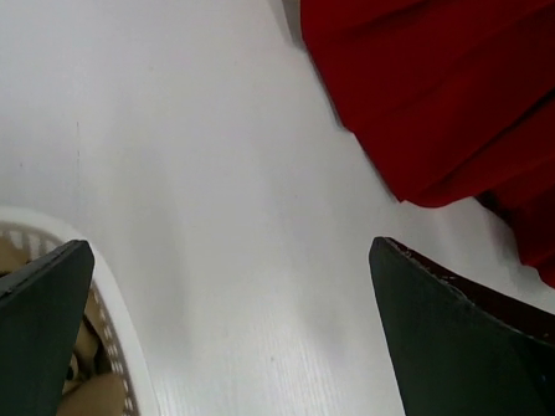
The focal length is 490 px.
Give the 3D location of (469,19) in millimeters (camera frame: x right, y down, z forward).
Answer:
(157, -156, 402)

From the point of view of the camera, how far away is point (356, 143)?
475 mm

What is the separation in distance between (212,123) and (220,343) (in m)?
0.188

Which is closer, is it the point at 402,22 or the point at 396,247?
the point at 396,247

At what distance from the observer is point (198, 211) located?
40.0cm

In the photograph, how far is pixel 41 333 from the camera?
0.108m

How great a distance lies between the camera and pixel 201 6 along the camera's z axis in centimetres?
45.4

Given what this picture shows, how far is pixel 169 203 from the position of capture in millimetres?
393

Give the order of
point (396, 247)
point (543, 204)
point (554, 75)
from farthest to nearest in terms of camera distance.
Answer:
1. point (543, 204)
2. point (554, 75)
3. point (396, 247)

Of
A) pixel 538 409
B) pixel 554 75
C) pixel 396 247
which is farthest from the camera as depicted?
pixel 554 75

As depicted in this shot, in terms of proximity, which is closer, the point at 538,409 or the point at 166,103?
the point at 538,409

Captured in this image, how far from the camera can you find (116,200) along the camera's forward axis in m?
0.378

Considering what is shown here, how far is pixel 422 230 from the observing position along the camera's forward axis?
477mm

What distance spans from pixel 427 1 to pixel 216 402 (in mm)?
373

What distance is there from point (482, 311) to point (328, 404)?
1.109 feet

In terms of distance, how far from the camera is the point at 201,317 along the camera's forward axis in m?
0.379

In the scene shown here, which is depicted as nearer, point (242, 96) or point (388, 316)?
point (388, 316)

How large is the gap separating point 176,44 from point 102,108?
97 millimetres

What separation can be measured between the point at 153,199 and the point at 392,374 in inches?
9.95

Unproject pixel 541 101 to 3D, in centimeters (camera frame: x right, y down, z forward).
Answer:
(21.2, -8.7, 40.1)

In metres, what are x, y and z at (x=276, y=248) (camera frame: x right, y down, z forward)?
(-0.002, 0.034, 0.416)

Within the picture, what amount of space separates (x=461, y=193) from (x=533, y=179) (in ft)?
0.200

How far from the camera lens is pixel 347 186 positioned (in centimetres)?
45.8
